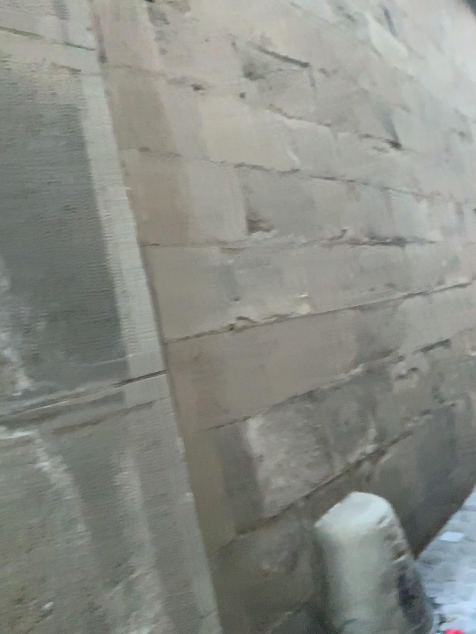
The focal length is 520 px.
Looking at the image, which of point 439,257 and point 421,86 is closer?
point 439,257

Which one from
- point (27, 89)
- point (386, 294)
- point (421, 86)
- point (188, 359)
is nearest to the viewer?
point (27, 89)

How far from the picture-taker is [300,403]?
1.93 m

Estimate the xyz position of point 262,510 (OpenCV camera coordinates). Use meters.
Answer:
(0.08, 0.65, 1.71)

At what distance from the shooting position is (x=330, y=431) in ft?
6.66

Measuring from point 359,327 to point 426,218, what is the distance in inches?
45.1

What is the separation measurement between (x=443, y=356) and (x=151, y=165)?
79.4 inches

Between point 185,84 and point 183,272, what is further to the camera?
point 185,84

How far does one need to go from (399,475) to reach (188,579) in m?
1.30

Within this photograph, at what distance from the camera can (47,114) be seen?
128 centimetres

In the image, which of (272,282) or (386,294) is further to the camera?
(386,294)

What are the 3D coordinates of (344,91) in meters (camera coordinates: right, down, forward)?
(0.55, -1.11, 2.65)

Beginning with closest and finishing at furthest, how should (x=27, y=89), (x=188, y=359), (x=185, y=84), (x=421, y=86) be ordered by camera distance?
1. (x=27, y=89)
2. (x=188, y=359)
3. (x=185, y=84)
4. (x=421, y=86)

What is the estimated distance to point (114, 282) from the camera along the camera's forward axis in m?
1.33

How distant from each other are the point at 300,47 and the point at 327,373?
4.96 feet

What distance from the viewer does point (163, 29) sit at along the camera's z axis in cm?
180

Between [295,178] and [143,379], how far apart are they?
1.21m

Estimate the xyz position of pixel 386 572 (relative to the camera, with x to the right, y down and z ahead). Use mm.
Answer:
(514, 900, 1801)

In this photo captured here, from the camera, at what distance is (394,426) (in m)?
2.37

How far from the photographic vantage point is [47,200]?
124cm

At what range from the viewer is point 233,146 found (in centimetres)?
195

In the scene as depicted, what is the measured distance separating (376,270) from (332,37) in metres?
1.22

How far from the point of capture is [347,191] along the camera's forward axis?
2473mm
